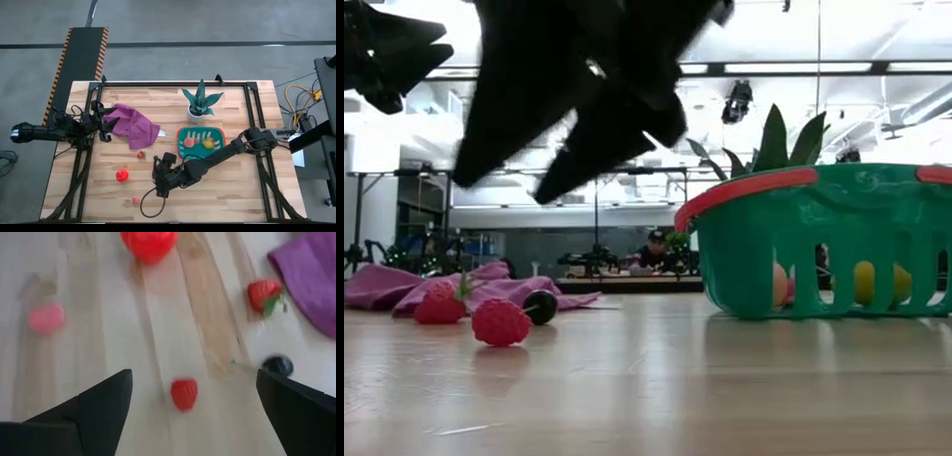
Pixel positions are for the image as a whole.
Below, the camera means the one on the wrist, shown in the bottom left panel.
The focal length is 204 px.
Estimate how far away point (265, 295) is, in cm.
19.8
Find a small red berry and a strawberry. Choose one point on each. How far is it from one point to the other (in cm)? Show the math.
Small red berry: pixel (185, 394), depth: about 16.5 cm
Strawberry: pixel (263, 294), depth: about 19.8 cm
Gap in the image plane: about 11.9 cm
Depth gap = 19.8 - 16.5 = 3.3 cm
Total distance = sqrt(gap in the image plane^2 + depth gap^2) = sqrt(11.9^2 + 3.3^2) = 12.3 cm
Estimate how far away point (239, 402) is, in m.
0.181
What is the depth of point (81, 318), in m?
0.201
